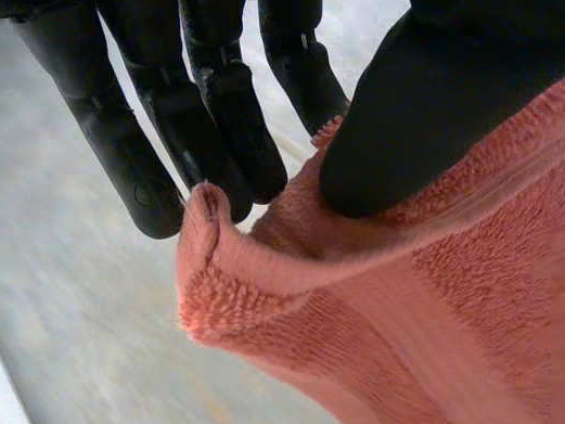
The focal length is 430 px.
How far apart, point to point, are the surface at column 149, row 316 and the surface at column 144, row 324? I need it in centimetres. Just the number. 1.4
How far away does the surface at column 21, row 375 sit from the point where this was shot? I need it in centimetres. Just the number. 63.6
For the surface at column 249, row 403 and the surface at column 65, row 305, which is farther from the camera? surface at column 65, row 305
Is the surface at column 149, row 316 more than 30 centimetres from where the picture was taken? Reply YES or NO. YES.
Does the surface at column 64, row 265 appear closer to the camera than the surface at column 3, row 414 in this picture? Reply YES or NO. NO.
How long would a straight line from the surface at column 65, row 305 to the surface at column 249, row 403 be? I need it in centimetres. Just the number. 35.3
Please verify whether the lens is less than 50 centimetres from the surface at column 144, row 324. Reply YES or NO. NO.
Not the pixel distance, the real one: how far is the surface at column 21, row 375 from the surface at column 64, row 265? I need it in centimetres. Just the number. 18.3
